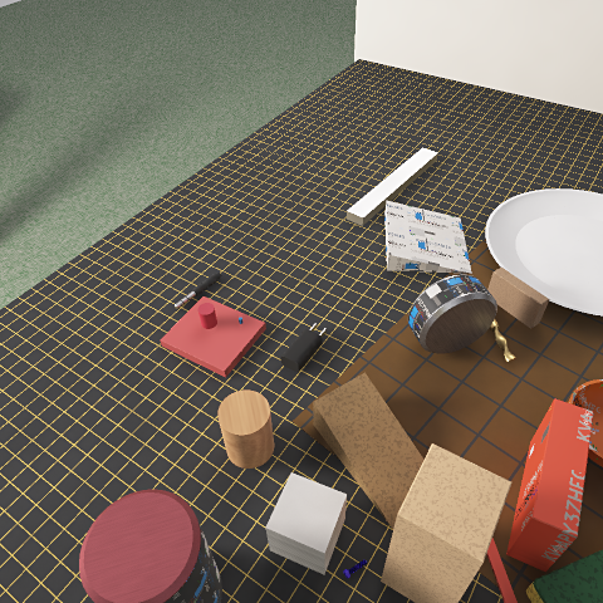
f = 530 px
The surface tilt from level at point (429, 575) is 90 degrees.
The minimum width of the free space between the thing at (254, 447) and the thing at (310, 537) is 4.2 cm.
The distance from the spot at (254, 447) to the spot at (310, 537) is 9.3 cm.
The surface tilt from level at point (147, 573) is 0 degrees.
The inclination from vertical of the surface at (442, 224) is 76 degrees.
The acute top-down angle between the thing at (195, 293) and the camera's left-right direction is 51 degrees.
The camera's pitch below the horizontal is 46 degrees.
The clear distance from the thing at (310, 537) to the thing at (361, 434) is 2.7 cm.
